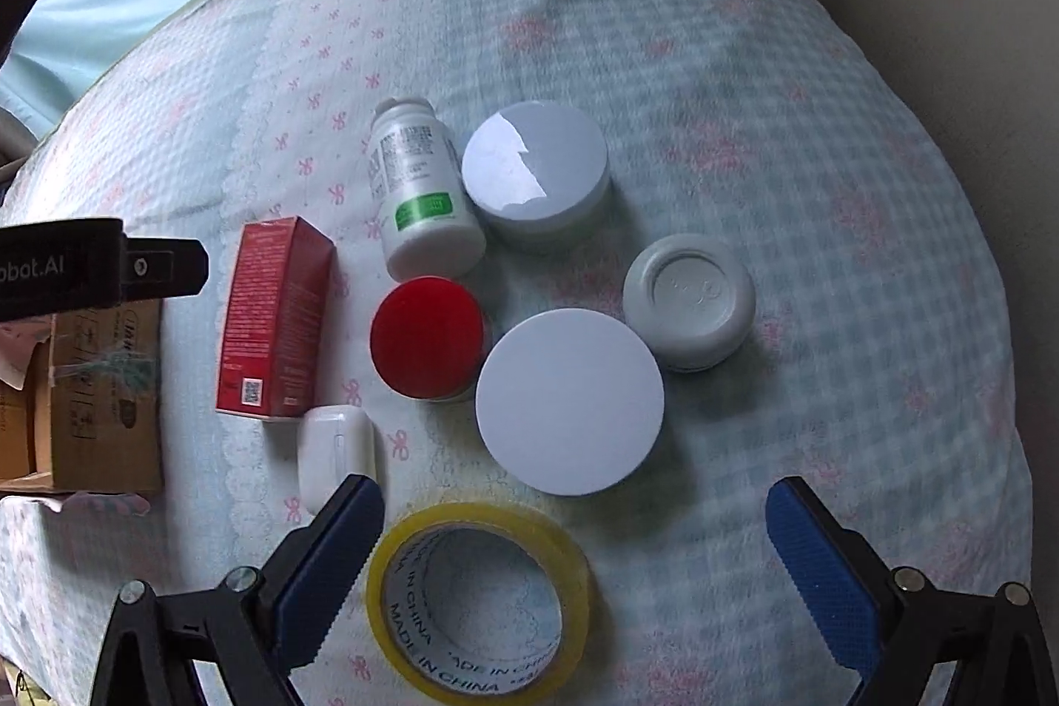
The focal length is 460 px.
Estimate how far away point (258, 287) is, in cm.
18.5
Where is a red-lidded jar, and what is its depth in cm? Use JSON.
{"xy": [427, 334], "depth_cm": 18.0}
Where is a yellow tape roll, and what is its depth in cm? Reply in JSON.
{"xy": [485, 604], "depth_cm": 18.8}
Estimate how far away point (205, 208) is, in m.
0.239
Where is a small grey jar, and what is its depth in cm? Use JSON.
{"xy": [687, 300], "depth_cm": 17.1}
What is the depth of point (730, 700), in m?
0.165
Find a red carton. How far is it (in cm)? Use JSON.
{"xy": [278, 315], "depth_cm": 18.5}
